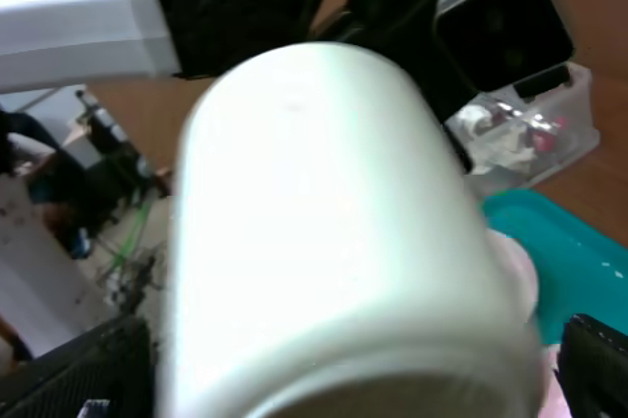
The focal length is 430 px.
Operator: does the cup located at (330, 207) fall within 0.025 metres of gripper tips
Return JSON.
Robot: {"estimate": false}
